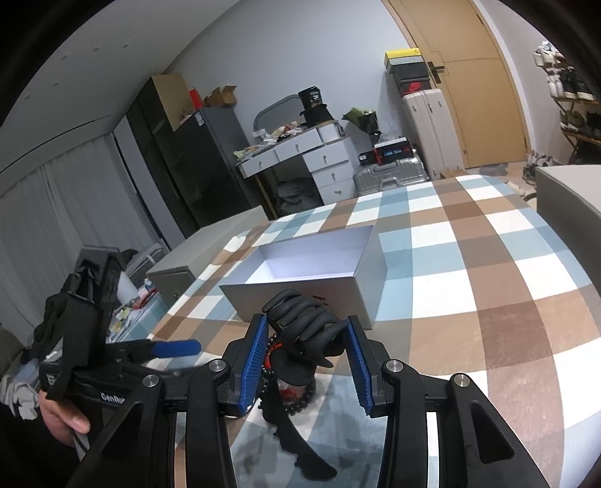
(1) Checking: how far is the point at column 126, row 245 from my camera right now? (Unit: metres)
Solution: 2.709 m.
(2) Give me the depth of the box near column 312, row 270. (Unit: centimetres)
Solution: 32.7 cm.
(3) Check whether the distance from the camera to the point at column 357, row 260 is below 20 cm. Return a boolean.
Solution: False
